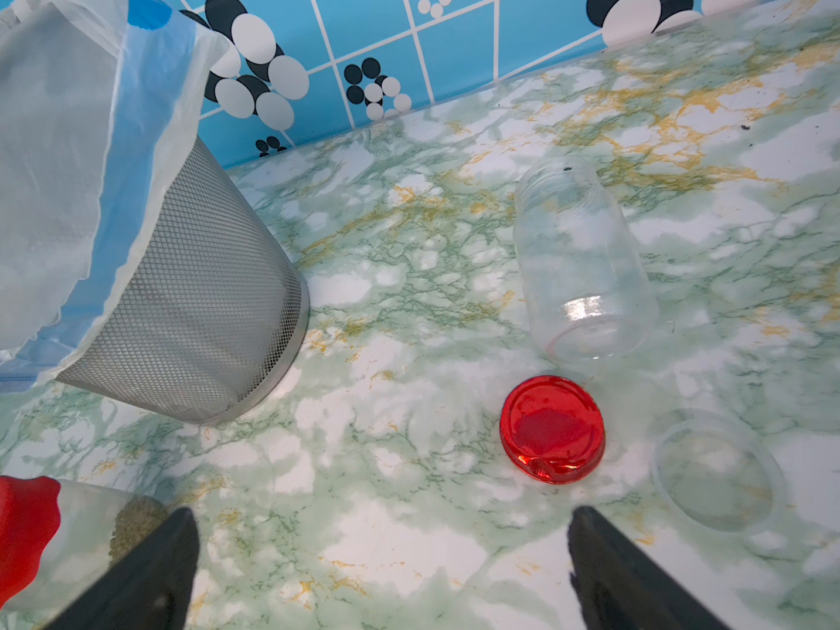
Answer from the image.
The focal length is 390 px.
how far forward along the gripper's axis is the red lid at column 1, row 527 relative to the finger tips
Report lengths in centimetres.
approximately 8.7 centimetres
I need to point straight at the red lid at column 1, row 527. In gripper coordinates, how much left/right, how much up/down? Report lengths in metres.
0.220 metres left, then 0.123 metres down
